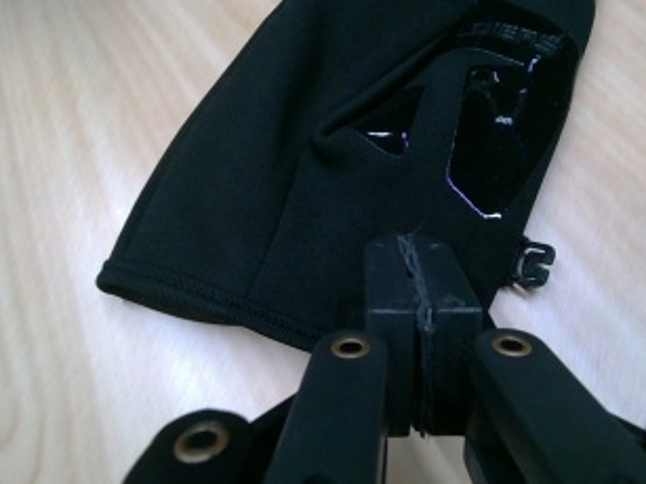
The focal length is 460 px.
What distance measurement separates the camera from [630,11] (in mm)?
144

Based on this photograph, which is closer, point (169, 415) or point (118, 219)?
point (169, 415)

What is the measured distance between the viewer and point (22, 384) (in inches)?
4.76

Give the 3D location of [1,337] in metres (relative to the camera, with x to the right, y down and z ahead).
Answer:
(-0.084, 0.025, 0.127)

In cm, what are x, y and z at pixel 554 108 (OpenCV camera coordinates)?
(6.1, -3.5, 11.5)

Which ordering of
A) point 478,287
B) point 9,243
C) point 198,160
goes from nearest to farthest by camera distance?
point 478,287 → point 198,160 → point 9,243

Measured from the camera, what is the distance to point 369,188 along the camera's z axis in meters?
0.111

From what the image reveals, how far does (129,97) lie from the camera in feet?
0.520

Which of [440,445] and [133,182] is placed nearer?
[440,445]

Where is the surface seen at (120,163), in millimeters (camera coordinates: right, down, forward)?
(-62, -24, 147)

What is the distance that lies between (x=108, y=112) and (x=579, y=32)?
15.2 cm

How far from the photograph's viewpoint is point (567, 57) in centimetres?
12.4

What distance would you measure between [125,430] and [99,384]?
14mm

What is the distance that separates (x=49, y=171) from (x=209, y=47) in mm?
66

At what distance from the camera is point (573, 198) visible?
0.119 m

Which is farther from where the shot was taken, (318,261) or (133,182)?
(133,182)

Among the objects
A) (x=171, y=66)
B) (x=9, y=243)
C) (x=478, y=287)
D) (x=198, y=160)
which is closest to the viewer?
(x=478, y=287)

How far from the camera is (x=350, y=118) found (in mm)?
126

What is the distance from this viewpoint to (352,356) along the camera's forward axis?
0.066 m

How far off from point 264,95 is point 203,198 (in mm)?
37

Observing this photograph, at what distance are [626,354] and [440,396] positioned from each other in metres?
0.060

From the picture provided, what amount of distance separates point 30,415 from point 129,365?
25 millimetres

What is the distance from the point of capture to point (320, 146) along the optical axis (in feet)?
0.399
